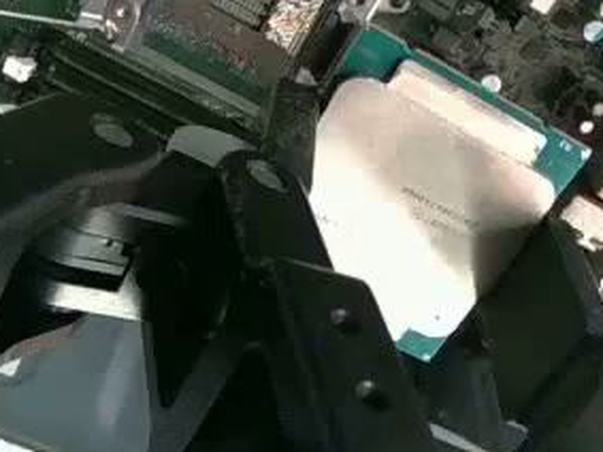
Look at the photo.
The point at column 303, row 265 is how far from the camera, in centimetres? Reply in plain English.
From the viewpoint of this photo, the point at column 303, row 265 is 9.3 cm away.

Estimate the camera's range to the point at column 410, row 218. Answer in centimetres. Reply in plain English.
The point at column 410, row 218 appears at a camera distance of 14.3 cm.

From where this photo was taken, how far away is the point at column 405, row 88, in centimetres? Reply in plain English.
The distance from the camera to the point at column 405, row 88 is 13.3 cm.

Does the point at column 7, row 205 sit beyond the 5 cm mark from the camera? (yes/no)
yes

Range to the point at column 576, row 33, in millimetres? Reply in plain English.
From the lens, the point at column 576, row 33 is about 307 mm away.

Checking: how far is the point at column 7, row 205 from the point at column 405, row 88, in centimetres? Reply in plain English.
The vector from the point at column 7, row 205 to the point at column 405, row 88 has a length of 6.8 cm.

